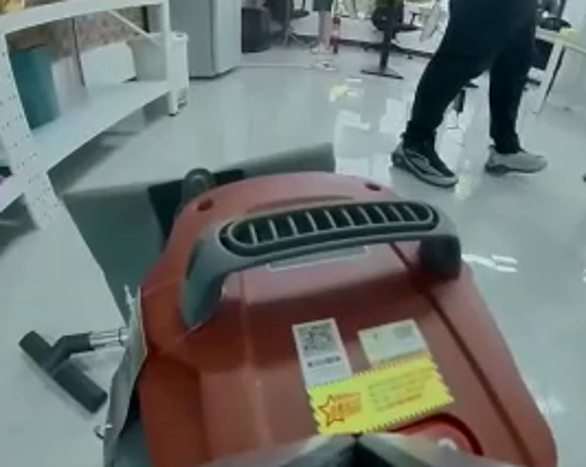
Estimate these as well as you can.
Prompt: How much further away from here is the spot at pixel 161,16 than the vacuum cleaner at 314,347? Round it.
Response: About 130 cm

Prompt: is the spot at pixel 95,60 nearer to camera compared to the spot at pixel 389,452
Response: No

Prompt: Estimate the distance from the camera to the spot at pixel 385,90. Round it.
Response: About 236 cm

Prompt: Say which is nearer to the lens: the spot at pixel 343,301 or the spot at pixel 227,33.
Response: The spot at pixel 343,301

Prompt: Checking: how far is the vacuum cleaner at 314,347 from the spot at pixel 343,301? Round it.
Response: About 3 cm

